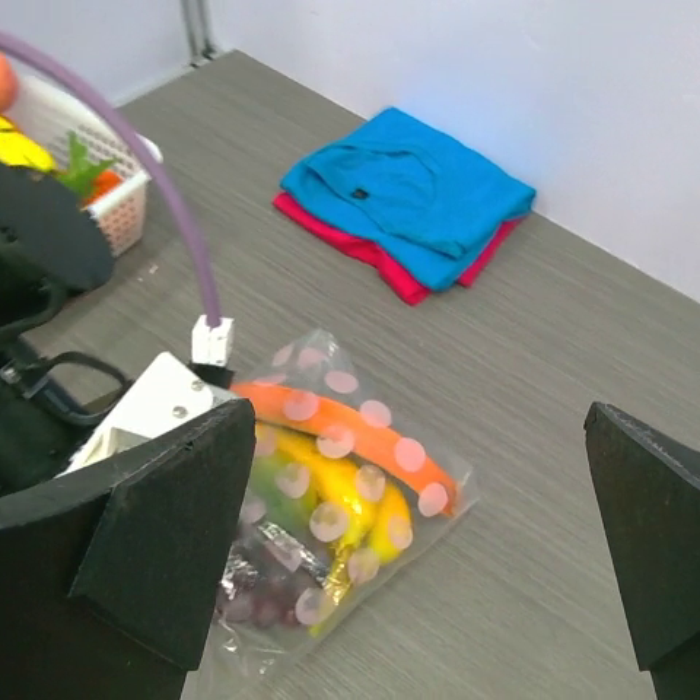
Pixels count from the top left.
<question>How far forward along the approach axis does the bag at x=419, y=454 sit relative to the gripper's fingertips? Round it.</question>
<answer>Around 13cm</answer>
